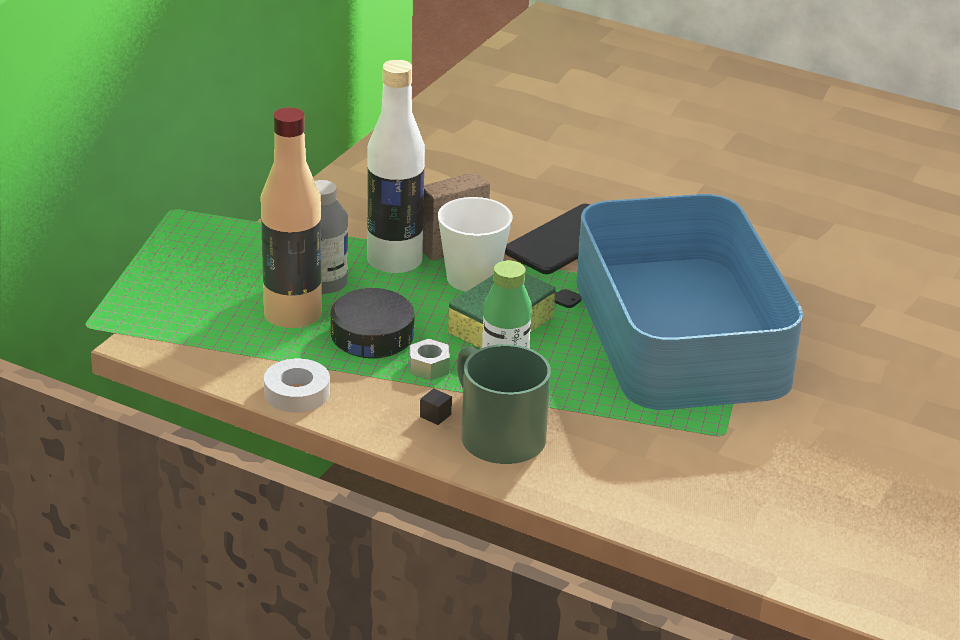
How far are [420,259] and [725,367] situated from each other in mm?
390

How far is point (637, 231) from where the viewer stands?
216.4cm

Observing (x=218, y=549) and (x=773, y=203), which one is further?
(x=773, y=203)

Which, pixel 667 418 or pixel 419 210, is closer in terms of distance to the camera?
pixel 667 418

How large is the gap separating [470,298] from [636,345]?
0.201 m

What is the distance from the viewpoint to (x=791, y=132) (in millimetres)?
2458

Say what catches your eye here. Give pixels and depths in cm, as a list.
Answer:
- mug (504, 414): 185.8 cm
- nut (429, 359): 199.1 cm

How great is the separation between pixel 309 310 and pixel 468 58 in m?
0.646

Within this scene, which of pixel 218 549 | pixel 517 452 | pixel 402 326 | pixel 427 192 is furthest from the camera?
pixel 427 192

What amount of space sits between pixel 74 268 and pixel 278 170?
0.437 metres

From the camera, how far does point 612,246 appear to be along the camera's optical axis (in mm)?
2169

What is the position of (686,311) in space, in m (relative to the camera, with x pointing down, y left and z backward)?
(-0.009, -0.217, -2.112)

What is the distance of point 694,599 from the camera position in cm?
286.2

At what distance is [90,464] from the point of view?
5.357ft

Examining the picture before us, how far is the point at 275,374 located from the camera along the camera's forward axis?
77.33 inches

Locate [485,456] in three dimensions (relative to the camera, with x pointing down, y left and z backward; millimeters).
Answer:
(128, -5, -1890)

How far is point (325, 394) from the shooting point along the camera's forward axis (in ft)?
6.415

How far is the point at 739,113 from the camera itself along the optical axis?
2495mm
